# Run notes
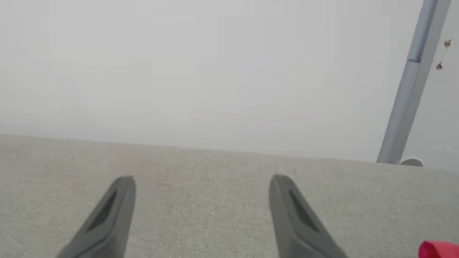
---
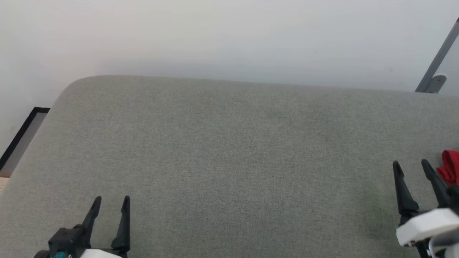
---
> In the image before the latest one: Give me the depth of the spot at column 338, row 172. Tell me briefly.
0.423 m from the camera.
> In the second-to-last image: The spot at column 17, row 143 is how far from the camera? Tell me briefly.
0.468 m from the camera.
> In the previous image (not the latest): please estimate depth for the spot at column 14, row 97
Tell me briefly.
It's about 0.593 m away.
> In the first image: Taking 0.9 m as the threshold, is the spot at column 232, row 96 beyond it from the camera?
Nope.
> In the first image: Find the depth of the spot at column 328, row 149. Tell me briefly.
It's about 0.651 m away.
